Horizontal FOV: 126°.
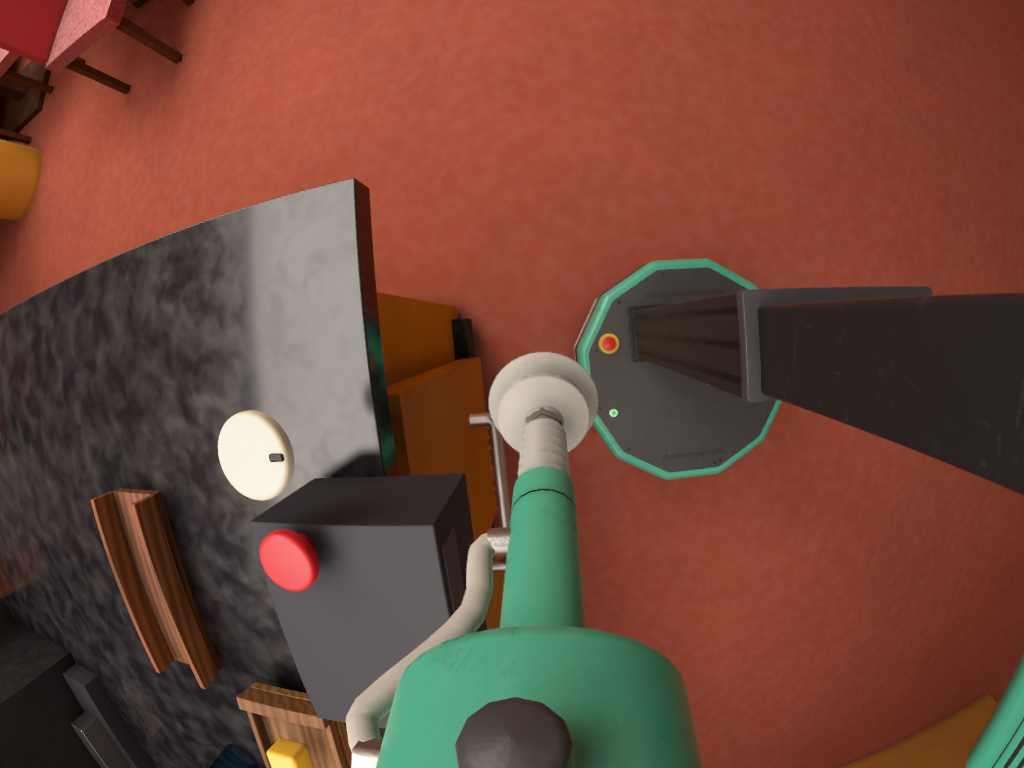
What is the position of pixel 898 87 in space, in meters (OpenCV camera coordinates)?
(1.489, -1.142, 1.090)

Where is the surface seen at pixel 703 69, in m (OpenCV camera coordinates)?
(0.619, -1.017, 1.181)

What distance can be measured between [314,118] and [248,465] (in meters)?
1.483

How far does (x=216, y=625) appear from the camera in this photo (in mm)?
487

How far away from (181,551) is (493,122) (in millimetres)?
1341

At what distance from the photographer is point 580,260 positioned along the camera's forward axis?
4.265 feet

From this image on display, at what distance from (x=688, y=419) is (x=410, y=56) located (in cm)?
141.0

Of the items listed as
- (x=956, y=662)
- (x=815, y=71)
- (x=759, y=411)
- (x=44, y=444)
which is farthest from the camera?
(x=956, y=662)

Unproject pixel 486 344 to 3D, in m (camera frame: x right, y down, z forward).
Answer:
(-0.074, -0.115, 1.354)

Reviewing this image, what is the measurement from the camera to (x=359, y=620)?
32.3 cm

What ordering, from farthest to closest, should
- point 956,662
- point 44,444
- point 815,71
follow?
point 956,662 → point 815,71 → point 44,444

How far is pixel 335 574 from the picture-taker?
31.9 cm

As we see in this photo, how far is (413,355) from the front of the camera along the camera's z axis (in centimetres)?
89.0

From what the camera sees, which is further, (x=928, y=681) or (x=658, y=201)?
(x=928, y=681)

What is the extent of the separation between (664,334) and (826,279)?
91.3cm

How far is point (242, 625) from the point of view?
481 millimetres

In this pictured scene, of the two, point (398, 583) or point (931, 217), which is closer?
point (398, 583)

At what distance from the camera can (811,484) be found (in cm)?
131.7

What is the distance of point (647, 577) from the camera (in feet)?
4.603

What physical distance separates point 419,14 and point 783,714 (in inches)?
122.95

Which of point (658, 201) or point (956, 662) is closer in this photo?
point (658, 201)

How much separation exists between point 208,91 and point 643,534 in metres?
2.309

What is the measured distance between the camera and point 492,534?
4.47 inches
